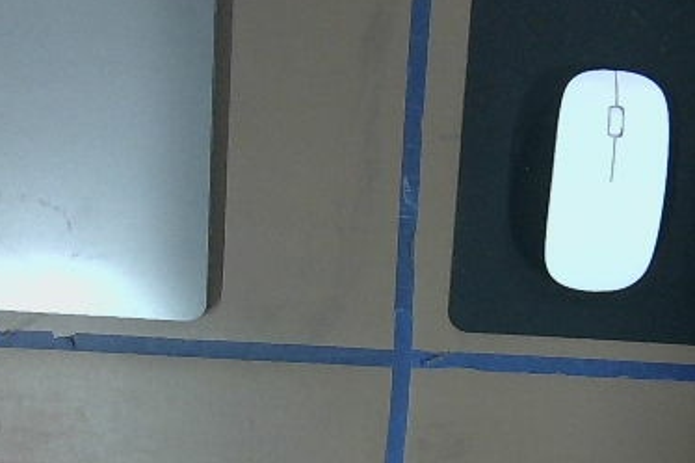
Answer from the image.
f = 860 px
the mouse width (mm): 57
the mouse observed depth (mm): 436
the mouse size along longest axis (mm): 113
